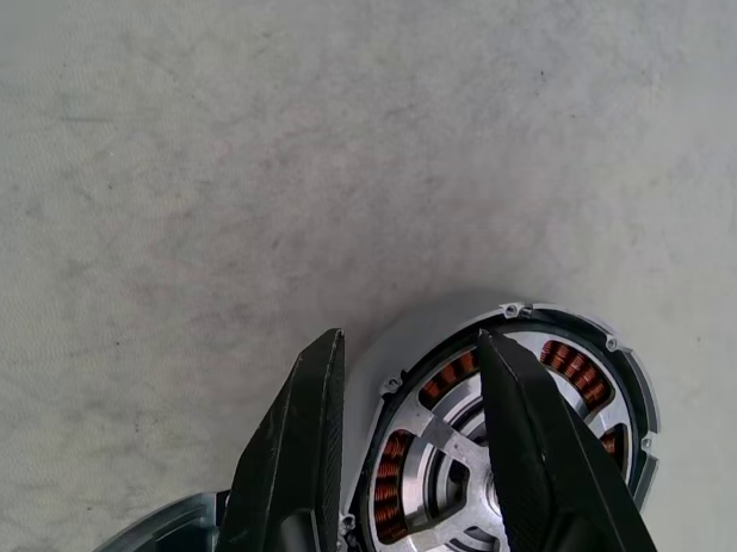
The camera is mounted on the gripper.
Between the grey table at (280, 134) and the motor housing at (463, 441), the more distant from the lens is the grey table.
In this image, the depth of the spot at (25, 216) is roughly 4 inches.
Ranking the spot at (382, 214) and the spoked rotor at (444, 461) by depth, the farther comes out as the spot at (382, 214).
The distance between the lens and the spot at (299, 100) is 5 inches.
